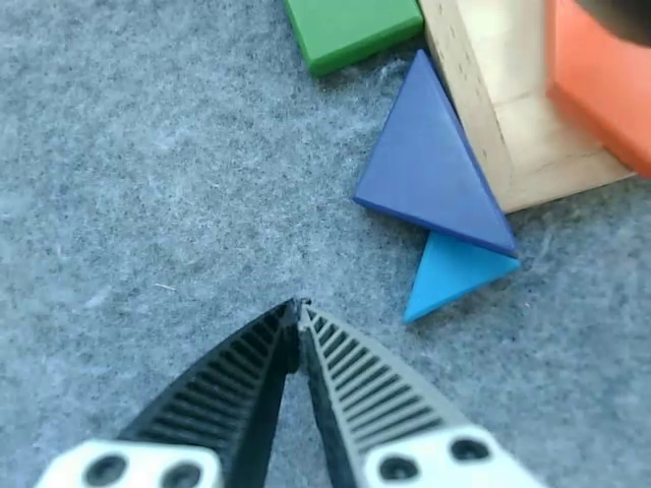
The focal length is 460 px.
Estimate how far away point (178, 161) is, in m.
0.147
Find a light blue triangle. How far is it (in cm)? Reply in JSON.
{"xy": [455, 266], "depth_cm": 12.2}
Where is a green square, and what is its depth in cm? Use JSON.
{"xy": [340, 33], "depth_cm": 13.3}
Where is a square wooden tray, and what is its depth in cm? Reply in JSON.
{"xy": [486, 43], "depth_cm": 13.3}
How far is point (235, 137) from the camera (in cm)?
14.5
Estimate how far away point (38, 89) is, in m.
0.158
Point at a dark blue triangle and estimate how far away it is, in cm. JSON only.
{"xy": [423, 178], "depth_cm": 12.1}
